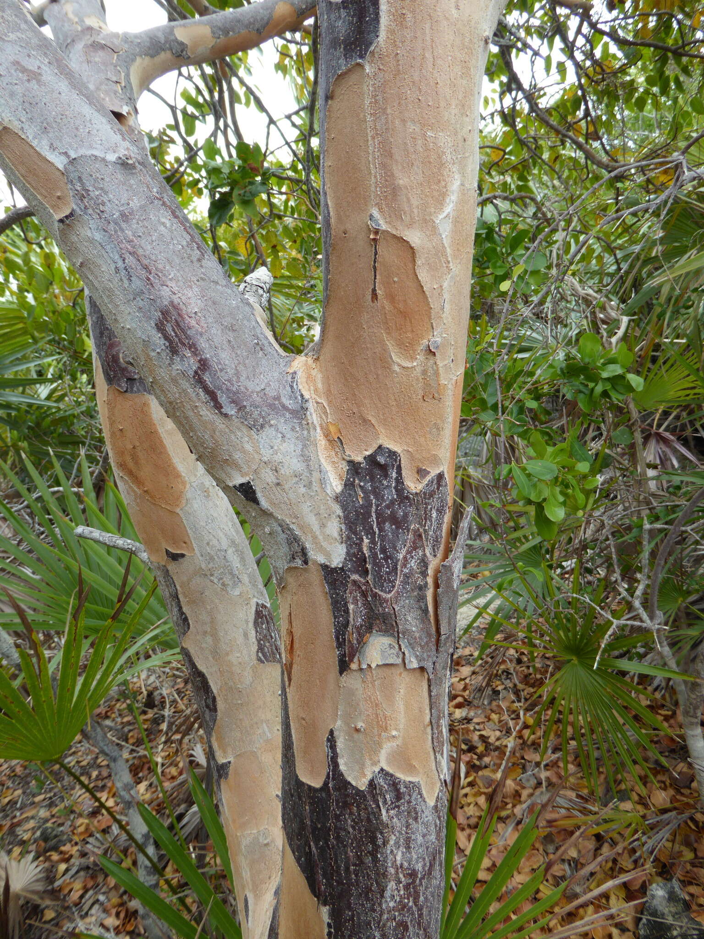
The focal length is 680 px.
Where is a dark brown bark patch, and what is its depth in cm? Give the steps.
Position in the image: (387, 560)
Opposite edges: (393, 451), (398, 659)
Span in pixels = sqrt((398 - 393)^2 + (659 - 451)^2) = 208 px
Real span ≈ 16.4 cm
Distance from the camera = focal length * real span / span in pixels = 680 * 16.4 / 208 = 53.6 cm
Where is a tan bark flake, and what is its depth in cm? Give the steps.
Position in the image: (310, 669)
Opposite edges: (304, 567), (316, 785)
Span in pixels = sqrt((316 - 304)^2 + (785 - 567)^2) = 218 px
Real span ≈ 17.6 cm
Distance from the camera = focal length * real span / span in pixels = 680 * 17.6 / 218 = 54.9 cm
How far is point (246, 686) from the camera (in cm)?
78.2
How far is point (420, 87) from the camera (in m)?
0.483
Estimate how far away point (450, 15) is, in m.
0.486
